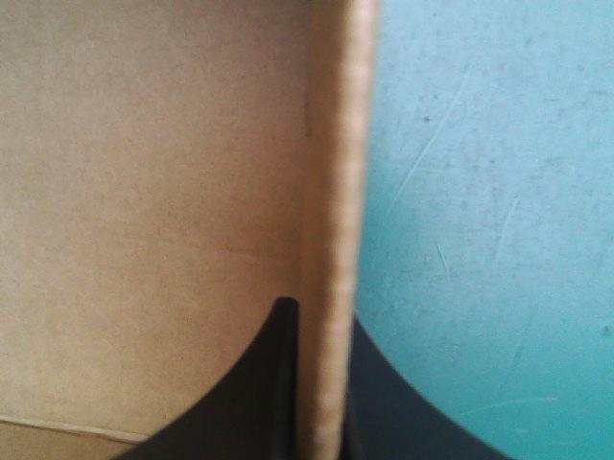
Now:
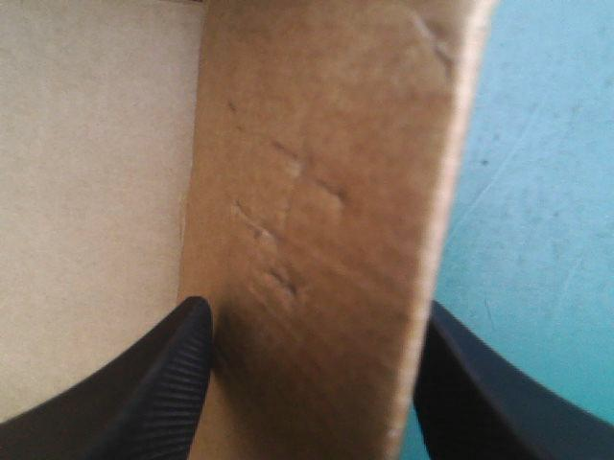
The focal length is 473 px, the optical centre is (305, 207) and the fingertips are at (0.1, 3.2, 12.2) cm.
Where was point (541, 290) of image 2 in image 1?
[484, 231]
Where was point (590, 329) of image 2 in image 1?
[530, 262]
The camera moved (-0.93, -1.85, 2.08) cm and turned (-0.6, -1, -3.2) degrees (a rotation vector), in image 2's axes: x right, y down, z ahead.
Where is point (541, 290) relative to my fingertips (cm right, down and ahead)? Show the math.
In image 1: (484, 231)
Lens distortion: small
Corrected for the turn = (484, 231) rotated by (0.6, 1, 3.2) degrees = (492, 236)
Shift in y = 236 − 290 = -54 px
Pixels from centre = 236 − 207 = 29 px
Depth = (focal length × move down − pixels from centre × move ahead) / shift = (473 × (-1.85) − 29 × 2.08) / (-54) = (-875.05 − 60.32) / (-54) = -935.37 / (-54) = 17.3 cm
Right of the camera = (x − centre x) × depth / focal length = (541 − 305) × 17.3 / 473 = 8.6 cm
Down from the camera = (y − centre y) × depth / focal length = (290 − 207) × 17.3 / 473 = 3.0 cm
From the fingertips = (right, down, depth) − fingertips = (8.6, 3.0, 17.3) − (0.1, 3.2, 12.2) = (8.5, -0.2, 5.1) cm
Would the fingertips close on that exact spot? no
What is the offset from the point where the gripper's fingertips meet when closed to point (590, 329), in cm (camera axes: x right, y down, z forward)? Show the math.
In image 1: (530, 262)
Lens distortion: small
Corrected for the turn = (530, 262) rotated by (0.6, 1, 3.2) degrees = (537, 270)
Shift in y = 270 − 329 = -59 px
Pixels from centre = 270 − 207 = 63 px
Depth = (focal length × move down − pixels from centre × move ahead) / shift = (473 × (-1.85) − 63 × 2.08) / (-59) = (-875.05 − 131.04) / (-59) = -1006.09 / (-59) = 17.1 cm
Right of the camera = (x − centre x) × depth / focal length = (590 − 305) × 17.1 / 473 = 10.3 cm
Down from the camera = (y − centre y) × depth / focal length = (329 − 207) × 17.1 / 473 = 4.4 cm
From the fingertips = (right, down, depth) − fingertips = (10.3, 4.4, 17.1) − (0.1, 3.2, 12.2) = (10.2, 1.2, 4.9) cm
Would the fingertips close on that exact spot? no
